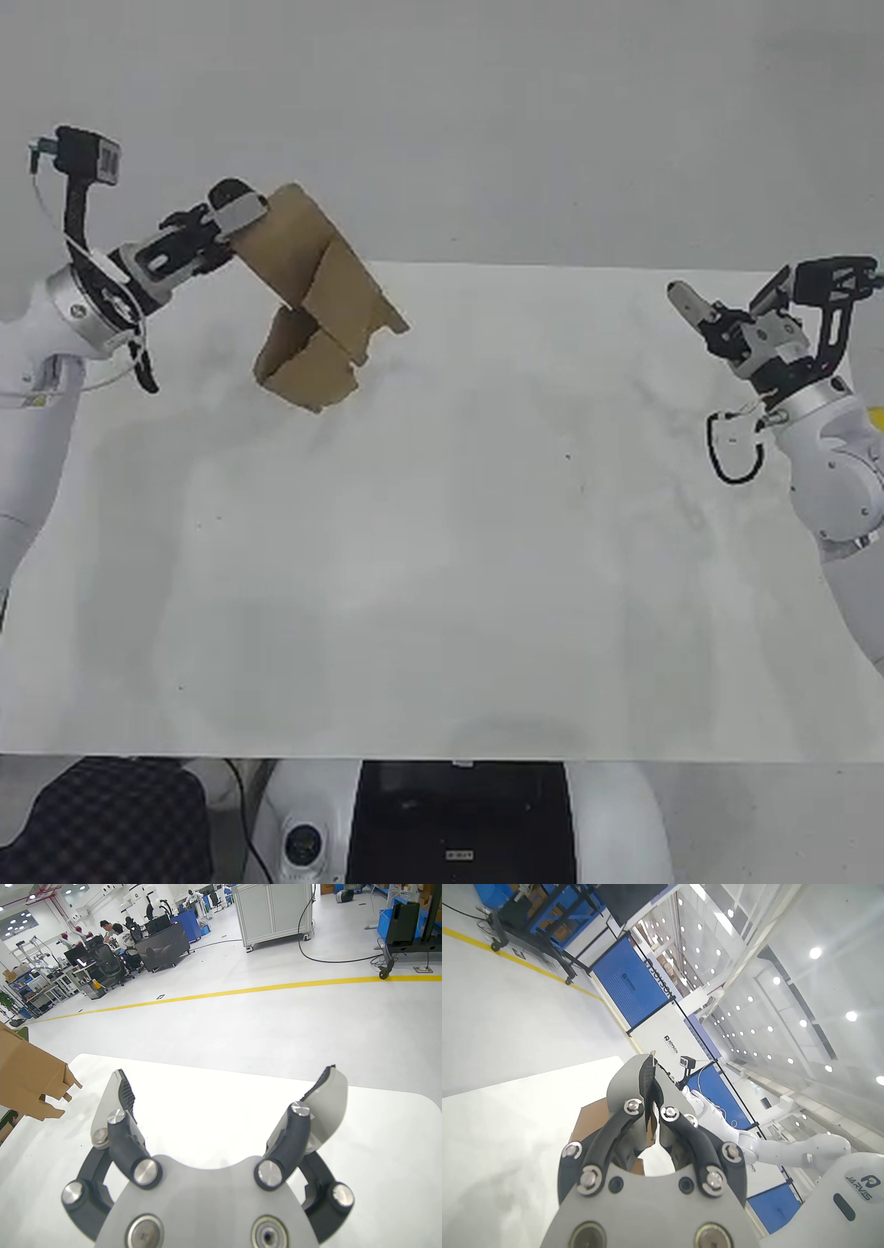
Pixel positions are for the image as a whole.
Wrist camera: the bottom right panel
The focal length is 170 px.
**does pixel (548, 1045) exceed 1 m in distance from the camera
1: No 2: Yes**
2

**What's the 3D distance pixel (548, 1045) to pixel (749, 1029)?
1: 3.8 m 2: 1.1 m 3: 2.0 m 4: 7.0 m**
4

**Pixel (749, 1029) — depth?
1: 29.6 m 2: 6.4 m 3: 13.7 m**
2

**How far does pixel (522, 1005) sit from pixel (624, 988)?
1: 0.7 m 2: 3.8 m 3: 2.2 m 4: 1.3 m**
3

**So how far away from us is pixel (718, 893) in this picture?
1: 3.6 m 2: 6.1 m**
1

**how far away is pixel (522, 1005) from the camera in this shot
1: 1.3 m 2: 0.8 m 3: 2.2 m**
1

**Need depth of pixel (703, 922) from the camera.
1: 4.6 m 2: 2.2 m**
1

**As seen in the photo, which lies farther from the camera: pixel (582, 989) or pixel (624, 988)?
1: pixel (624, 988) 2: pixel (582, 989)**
1

